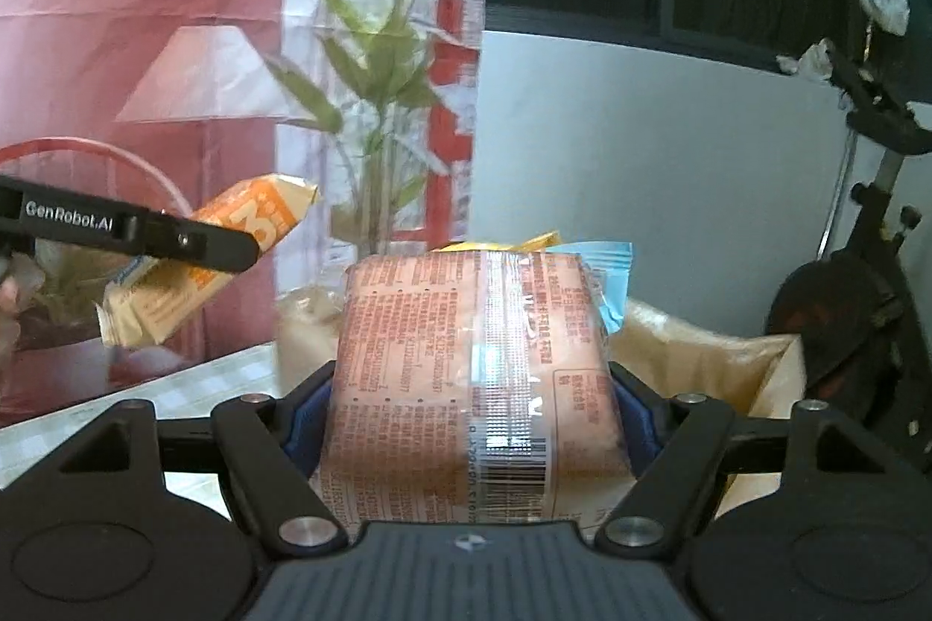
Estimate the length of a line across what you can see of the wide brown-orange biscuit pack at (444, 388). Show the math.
Real size: about 6.1 cm
Opposite edges: (335, 387), (614, 392)
Size in pixels = sqrt((614 - 335)^2 + (392 - 387)^2) = 279 px
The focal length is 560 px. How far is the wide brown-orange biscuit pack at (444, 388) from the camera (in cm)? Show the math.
Distance = focal length * real size / size in pixels = 560 * 6.1 / 279 = 12.2 cm
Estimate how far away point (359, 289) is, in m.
0.14
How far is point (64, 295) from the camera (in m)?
0.52
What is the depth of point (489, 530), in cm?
5.7
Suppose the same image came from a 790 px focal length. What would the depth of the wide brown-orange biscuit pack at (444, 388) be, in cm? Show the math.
Distance = focal length * real size / size in pixels = 790 * 6.1 / 279 = 17.3 cm
